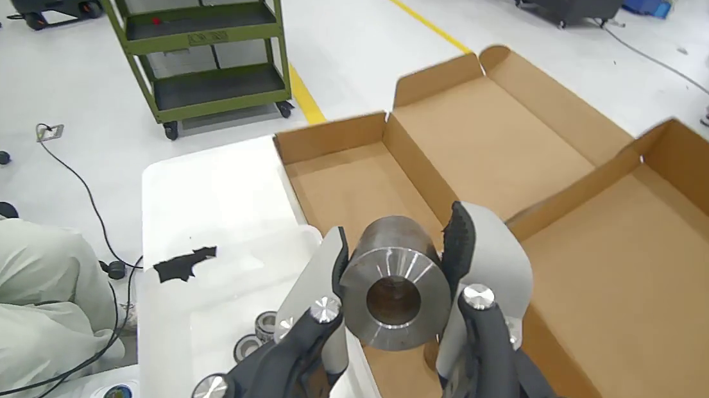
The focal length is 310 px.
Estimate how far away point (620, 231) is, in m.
0.324
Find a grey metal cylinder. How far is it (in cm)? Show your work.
Position in the image: (398, 293)
Opposite edges: (387, 217), (402, 349)
Apparent size = √((402 - 387)² + (349 - 217)²) = 133 px
Actual size ≈ 5.2 cm
Depth = focal length × actual size / apparent size = 310 × 5.2 / 133 = 12.1 cm
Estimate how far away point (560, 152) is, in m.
0.455
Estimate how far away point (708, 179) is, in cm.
27.7
